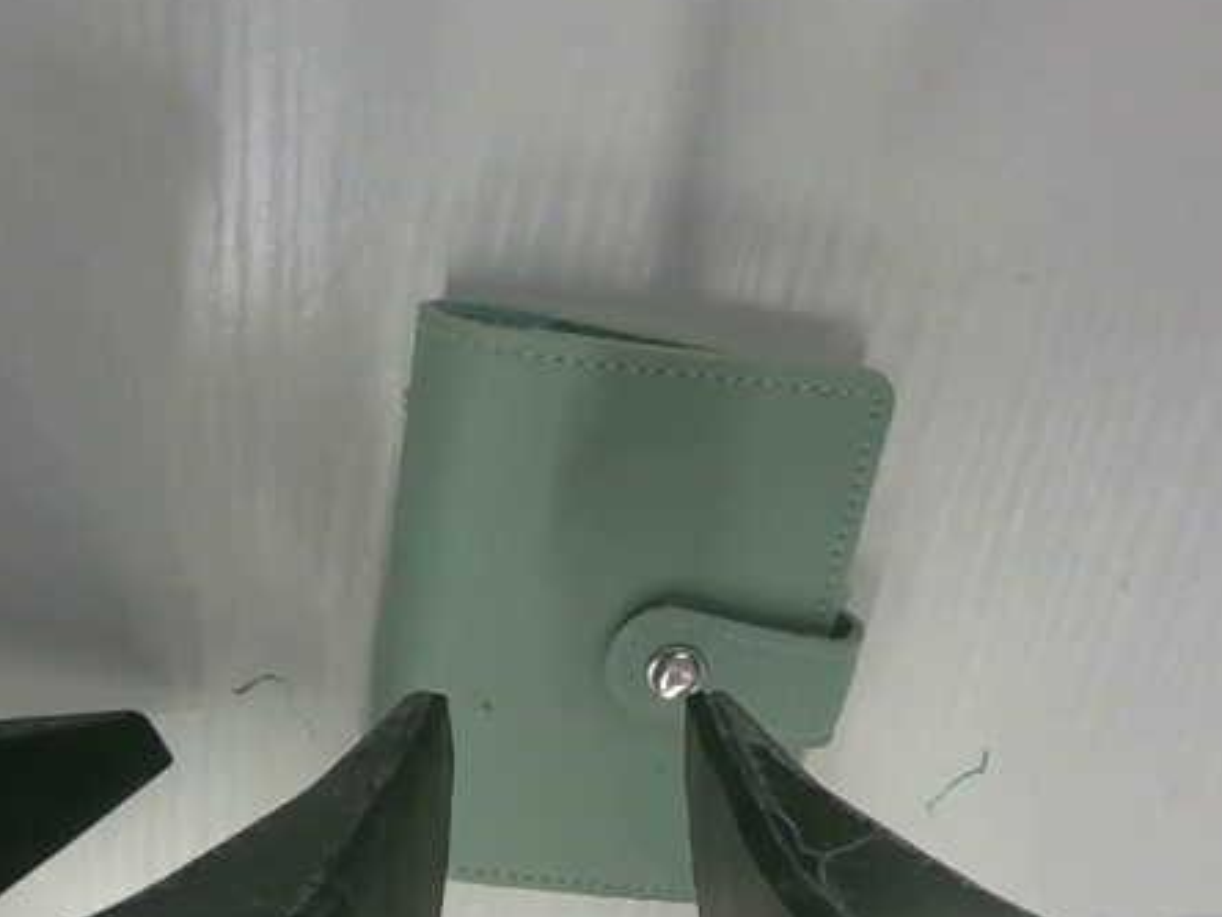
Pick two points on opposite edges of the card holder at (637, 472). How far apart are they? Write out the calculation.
Real size ≈ 8.1 cm
Opposite edges: (385, 580), (857, 644)
Size in pixels = sqrt((857 - 385)^2 + (644 - 580)^2) = 476 px
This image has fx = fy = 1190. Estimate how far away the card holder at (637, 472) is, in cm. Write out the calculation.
Distance from the camera = focal length * real size / size in pixels = 1190 * 8.1 / 476 = 20.2 cm
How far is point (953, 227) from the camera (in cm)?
18.7
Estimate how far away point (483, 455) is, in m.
0.190
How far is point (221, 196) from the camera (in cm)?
18.4
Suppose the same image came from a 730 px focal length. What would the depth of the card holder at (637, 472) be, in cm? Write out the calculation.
Distance from the camera = focal length * real size / size in pixels = 730 * 8.1 / 476 = 12.4 cm
